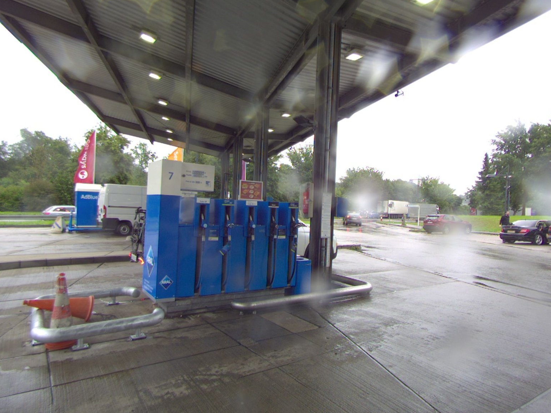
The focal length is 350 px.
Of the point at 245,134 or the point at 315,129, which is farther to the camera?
the point at 245,134

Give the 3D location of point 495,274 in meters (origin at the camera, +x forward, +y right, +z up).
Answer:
(8.56, 5.21, -1.56)

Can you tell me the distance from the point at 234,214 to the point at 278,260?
3.28 feet

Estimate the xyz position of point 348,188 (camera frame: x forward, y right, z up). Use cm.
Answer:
(7591, 1547, 379)

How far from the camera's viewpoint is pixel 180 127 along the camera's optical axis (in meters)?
19.7

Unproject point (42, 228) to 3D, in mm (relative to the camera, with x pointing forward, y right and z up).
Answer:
(18426, -12499, -1144)

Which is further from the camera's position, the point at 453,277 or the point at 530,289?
the point at 453,277

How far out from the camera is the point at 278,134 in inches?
758

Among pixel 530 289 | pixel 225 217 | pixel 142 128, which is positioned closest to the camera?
pixel 225 217

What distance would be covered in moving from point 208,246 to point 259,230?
34.4 inches

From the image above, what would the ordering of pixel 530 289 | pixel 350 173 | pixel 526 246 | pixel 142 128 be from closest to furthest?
1. pixel 530 289
2. pixel 526 246
3. pixel 142 128
4. pixel 350 173

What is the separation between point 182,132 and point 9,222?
38.4 feet

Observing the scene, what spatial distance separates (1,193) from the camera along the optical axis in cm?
3620

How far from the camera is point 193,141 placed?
22.2m

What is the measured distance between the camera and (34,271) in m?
7.13

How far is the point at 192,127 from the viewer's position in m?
19.3

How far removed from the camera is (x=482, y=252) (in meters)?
12.7

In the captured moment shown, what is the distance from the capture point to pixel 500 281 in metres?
7.72

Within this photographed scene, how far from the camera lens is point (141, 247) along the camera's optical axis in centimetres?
497

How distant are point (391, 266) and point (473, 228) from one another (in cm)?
2833

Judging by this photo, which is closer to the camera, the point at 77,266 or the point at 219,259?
the point at 219,259

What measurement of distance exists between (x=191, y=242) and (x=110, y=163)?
40.6 meters

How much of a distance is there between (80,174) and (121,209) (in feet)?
37.5
